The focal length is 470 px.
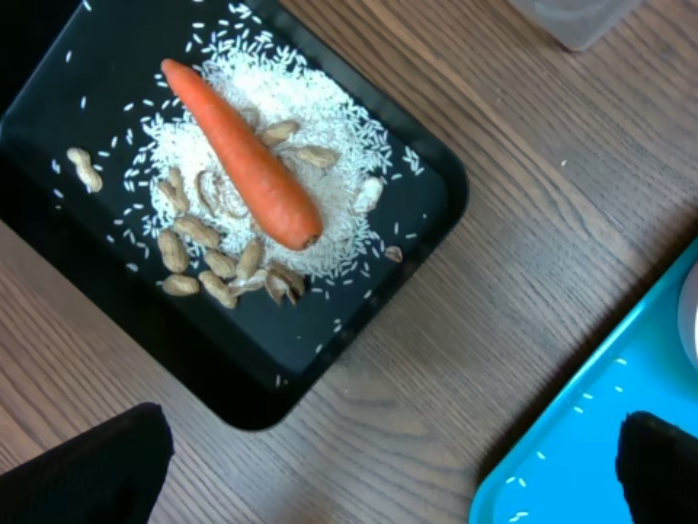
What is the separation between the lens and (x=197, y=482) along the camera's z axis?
1.027 feet

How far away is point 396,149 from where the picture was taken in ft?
0.864

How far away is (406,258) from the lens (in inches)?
10.56

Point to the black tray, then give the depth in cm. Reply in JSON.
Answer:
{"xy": [367, 312], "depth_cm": 27.5}

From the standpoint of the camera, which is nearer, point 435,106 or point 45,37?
point 435,106

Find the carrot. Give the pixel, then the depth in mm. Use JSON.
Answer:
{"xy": [242, 152], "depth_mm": 250}

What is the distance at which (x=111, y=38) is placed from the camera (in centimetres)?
29.3

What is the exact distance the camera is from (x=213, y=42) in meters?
0.279

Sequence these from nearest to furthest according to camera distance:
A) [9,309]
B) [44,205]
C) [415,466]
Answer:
1. [415,466]
2. [44,205]
3. [9,309]

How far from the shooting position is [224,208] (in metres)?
0.283

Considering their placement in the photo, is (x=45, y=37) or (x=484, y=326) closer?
(x=484, y=326)

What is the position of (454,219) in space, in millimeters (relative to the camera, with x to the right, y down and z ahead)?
(59, -24, 257)

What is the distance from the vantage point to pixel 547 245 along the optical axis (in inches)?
10.03

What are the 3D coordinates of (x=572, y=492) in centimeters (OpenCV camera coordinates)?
(12.9, 13.4, 26.0)

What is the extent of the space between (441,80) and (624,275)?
149mm

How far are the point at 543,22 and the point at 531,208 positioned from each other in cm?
10.0

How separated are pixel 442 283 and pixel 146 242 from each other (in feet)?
0.590

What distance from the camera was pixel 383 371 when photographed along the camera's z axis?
0.281 m

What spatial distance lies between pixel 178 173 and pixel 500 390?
0.227m
